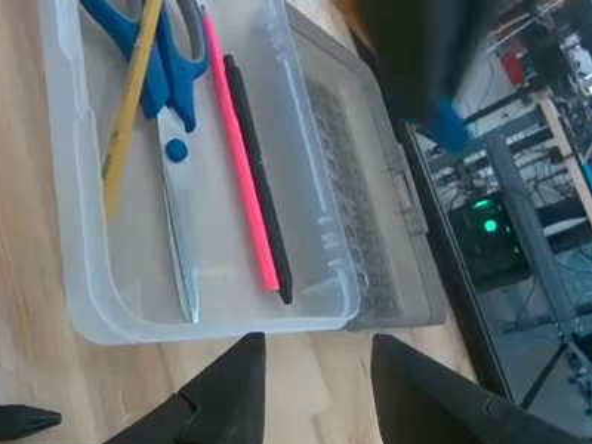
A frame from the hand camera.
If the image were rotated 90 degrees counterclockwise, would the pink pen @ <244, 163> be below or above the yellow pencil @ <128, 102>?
above
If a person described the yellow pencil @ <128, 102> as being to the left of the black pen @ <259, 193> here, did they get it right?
yes
